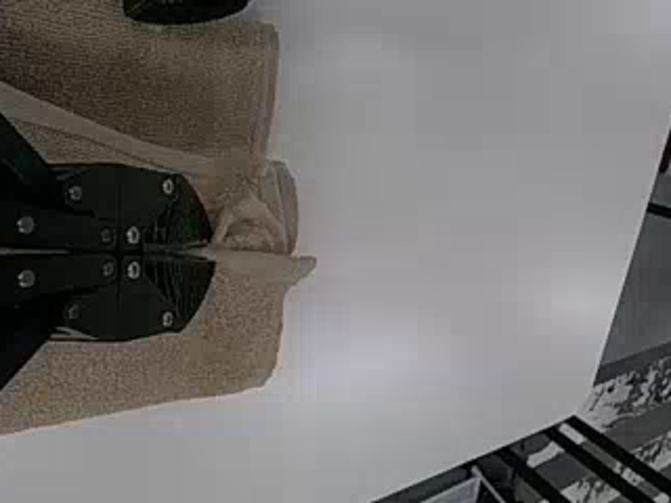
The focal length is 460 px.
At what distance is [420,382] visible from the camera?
43.4 centimetres

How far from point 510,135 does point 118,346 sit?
335 millimetres

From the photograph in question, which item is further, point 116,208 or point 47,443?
point 47,443

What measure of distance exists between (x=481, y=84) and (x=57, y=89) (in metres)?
0.283

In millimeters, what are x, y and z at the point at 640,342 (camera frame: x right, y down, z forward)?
(1770, 531, 2512)

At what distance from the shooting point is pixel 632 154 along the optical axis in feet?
1.567

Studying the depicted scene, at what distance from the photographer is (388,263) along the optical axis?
0.367 metres

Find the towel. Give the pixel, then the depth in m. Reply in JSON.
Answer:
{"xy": [256, 221], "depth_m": 0.266}

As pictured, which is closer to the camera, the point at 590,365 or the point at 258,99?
the point at 258,99

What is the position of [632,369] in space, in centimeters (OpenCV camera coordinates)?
(173.9, 69.6, 254.2)

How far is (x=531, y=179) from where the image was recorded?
413 mm

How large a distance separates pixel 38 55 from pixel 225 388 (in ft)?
0.658

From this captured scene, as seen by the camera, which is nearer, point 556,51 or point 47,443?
point 47,443

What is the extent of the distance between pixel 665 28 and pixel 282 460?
21.77 inches

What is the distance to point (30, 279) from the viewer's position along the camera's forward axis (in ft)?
0.442

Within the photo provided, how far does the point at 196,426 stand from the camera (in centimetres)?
33.4

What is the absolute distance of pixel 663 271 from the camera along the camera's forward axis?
7.733 ft

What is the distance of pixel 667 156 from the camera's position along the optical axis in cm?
136.9
